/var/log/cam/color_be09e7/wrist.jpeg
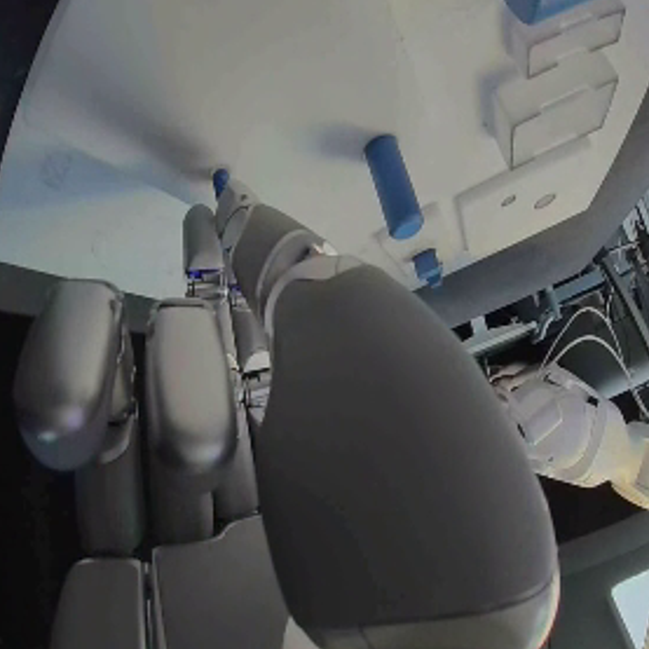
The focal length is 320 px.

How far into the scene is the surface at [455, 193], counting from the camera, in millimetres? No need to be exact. 209
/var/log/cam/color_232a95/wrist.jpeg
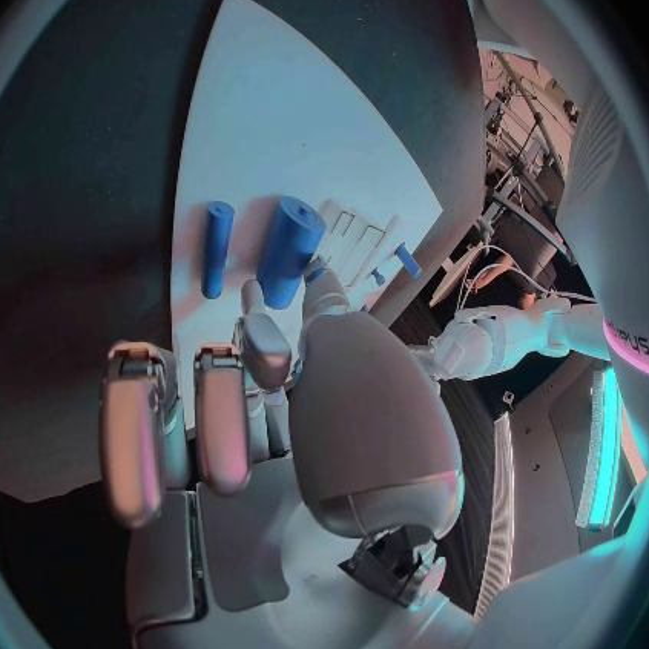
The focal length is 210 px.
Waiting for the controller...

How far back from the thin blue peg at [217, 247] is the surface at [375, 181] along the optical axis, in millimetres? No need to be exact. 69
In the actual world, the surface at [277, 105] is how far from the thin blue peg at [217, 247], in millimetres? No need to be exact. 68
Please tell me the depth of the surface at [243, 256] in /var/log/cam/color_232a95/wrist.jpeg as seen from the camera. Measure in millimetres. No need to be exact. 135
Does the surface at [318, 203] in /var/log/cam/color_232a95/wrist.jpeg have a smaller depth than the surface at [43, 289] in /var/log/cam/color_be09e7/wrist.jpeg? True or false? True
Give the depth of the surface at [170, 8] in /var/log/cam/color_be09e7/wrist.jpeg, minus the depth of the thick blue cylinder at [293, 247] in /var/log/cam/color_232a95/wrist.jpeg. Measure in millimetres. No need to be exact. -48
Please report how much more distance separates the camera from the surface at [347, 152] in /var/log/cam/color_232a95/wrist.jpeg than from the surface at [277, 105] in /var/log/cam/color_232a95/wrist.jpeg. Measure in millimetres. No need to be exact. 49
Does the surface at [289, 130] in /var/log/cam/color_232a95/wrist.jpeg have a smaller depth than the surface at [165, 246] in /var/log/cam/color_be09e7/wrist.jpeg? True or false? True
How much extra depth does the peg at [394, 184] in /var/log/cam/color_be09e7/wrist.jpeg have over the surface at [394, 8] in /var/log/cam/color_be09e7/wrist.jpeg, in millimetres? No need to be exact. 38
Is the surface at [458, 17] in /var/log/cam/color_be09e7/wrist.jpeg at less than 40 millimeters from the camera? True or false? False
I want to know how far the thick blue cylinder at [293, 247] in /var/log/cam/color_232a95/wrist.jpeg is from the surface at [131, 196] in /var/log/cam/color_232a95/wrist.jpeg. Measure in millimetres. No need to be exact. 91
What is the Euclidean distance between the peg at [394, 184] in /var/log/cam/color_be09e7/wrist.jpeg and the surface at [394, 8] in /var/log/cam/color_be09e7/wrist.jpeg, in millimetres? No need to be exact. 57
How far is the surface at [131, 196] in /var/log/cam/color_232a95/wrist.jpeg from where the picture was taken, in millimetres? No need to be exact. 63
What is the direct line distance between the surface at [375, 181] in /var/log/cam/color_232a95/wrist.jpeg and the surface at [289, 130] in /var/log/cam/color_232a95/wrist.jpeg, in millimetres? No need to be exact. 99
